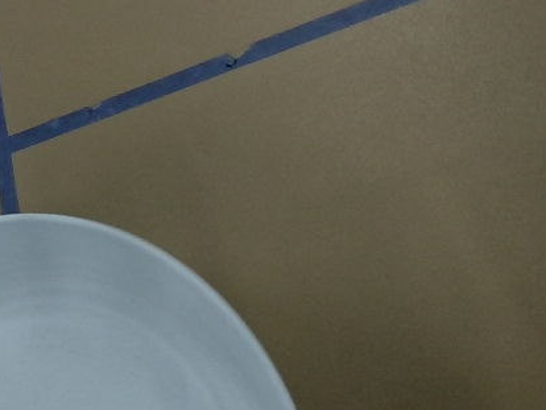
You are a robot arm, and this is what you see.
In this image, the depth of pixel 346,216 is roughly 26.4 cm.
The camera depth at pixel 152,61 is 30.3 cm.
Pixel 152,61 lies at a distance from pixel 346,216 of about 12.6 cm.
Seen from the camera, pixel 303,129 lies further off than pixel 11,236 by about 3.8 cm.
